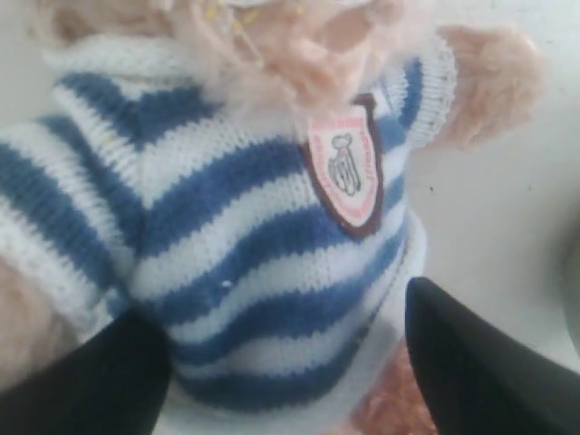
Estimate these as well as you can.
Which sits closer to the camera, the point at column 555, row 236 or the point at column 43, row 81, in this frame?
point at column 43, row 81
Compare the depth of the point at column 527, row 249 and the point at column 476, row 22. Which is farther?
point at column 527, row 249
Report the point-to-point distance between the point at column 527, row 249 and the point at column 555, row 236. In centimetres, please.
1.9
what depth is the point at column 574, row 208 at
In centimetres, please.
25.5
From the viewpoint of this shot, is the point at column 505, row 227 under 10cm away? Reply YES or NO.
NO
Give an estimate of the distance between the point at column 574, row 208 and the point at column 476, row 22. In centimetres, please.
12.4
